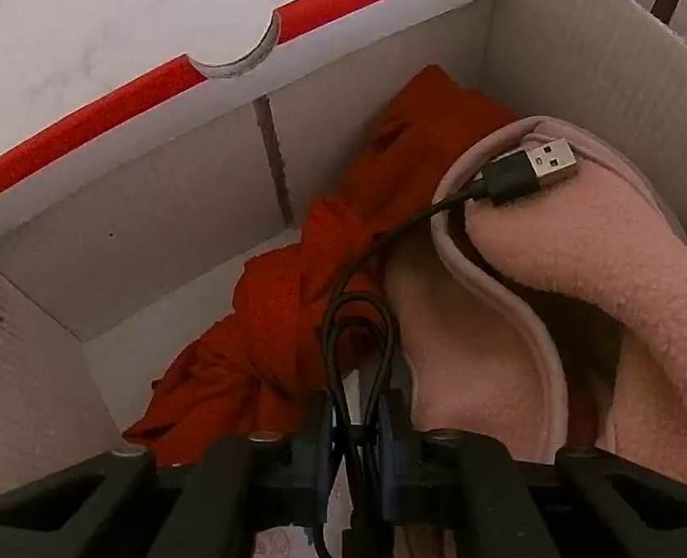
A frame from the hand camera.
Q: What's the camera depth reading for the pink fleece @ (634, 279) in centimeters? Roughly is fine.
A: 14
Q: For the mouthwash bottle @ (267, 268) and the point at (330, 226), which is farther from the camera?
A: Not in the image
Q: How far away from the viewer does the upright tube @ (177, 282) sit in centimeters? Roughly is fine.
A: Not in this picture
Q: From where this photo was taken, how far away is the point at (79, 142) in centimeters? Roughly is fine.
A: 16
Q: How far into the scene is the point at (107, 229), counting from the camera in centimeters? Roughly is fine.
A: 19
